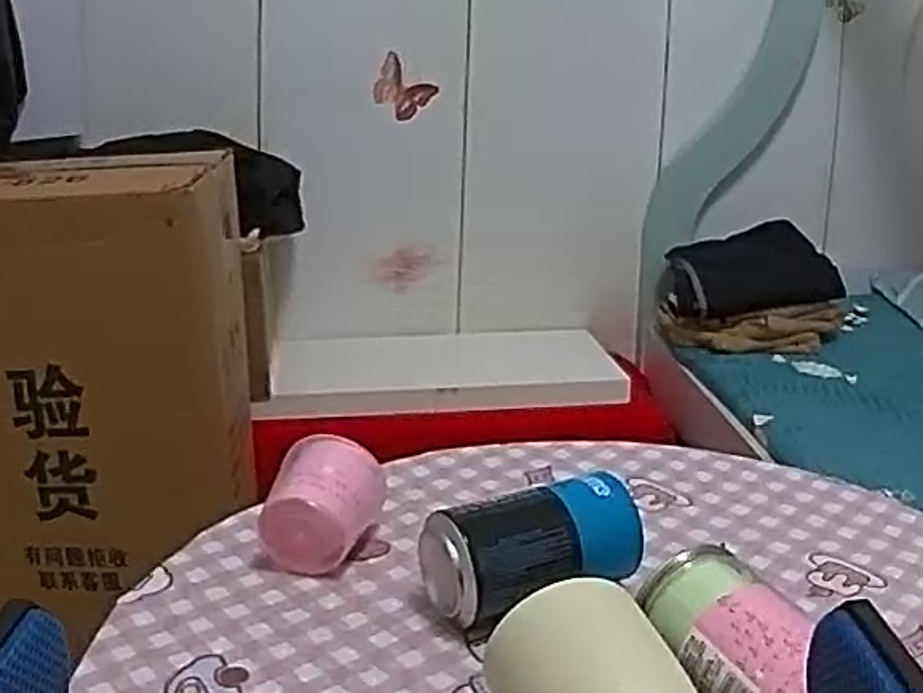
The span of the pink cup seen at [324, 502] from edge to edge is 2.4 in.
